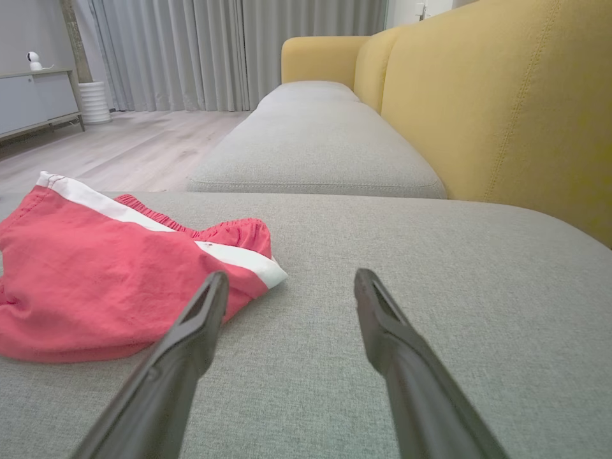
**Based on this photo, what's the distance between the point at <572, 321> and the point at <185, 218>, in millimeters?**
377

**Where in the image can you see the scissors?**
no scissors in view

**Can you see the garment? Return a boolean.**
true

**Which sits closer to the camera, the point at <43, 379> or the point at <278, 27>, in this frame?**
point at <43, 379>

